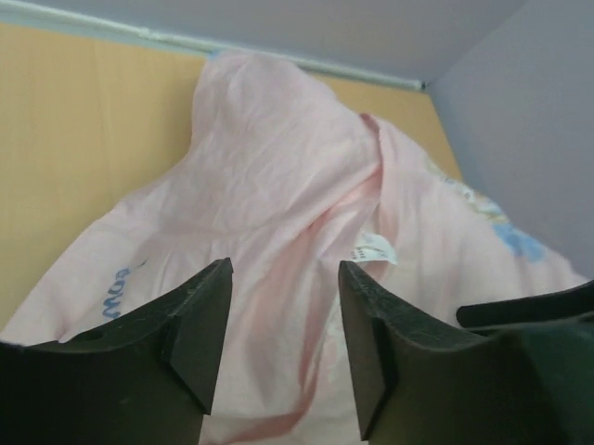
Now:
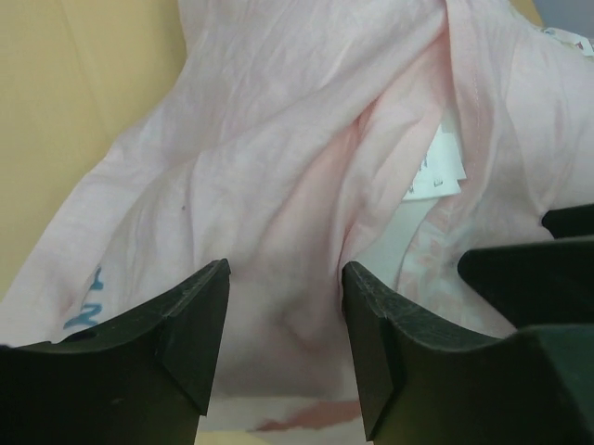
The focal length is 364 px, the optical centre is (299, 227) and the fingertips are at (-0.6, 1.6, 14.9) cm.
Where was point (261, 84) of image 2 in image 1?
[252, 187]
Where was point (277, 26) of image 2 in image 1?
[269, 148]
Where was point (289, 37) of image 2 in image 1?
[277, 158]
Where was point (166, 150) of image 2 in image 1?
[165, 215]
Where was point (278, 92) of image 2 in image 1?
[264, 195]
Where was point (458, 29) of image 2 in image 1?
[387, 175]
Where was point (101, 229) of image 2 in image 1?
[100, 270]
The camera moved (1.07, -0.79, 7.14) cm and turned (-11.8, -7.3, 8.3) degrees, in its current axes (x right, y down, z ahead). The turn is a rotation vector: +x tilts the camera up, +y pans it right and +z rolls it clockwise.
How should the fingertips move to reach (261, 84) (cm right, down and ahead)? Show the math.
Match in image 1: (252, 187)
Lens distortion: small
With the camera's turn undone = (252, 187) rotated by (11.8, 7.3, -8.3) degrees = (287, 113)
Parallax in y = 113 - 84 = 29 px
Pixels from centre = 113 - 227 = -114 px
Depth = (focal length · move down - pixels from centre · move ahead) / parallax = (364 · (-0.79) - (-114) · 7.14) / 29 = (-287.56 - (-813.96)) / 29 = 526.4 / 29 = 18.2 cm
Right of the camera = (x - centre x) · depth / focal length = (261 - 299) · 18.2 / 364 = -1.9 cm
Down from the camera = (y - centre y) · depth / focal length = (84 - 227) · 18.2 / 364 = -7.1 cm
Offset = (right, down, depth) - fingertips = (-1.9, -7.1, 18.2) - (-0.6, 1.6, 14.9) = (-1.3, -8.7, 3.3) cm
Between the fingers? no
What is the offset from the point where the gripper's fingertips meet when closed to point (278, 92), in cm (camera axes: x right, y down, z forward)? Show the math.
Match in image 1: (264, 195)
Lens distortion: small
With the camera's turn undone = (264, 195) rotated by (11.8, 7.3, -8.3) degrees = (300, 120)
Parallax in y = 120 - 92 = 28 px
Pixels from centre = 120 - 227 = -107 px
Depth = (focal length · move down - pixels from centre · move ahead) / parallax = (364 · (-0.79) - (-107) · 7.14) / 28 = (-287.56 - (-763.98)) / 28 = 476.42 / 28 = 17.0 cm
Right of the camera = (x - centre x) · depth / focal length = (278 - 299) · 17.0 / 364 = -1.0 cm
Down from the camera = (y - centre y) · depth / focal length = (92 - 227) · 17.0 / 364 = -6.3 cm
Offset = (right, down, depth) - fingertips = (-1.0, -6.3, 17.0) - (-0.6, 1.6, 14.9) = (-0.4, -7.9, 2.1) cm
Between the fingers? no
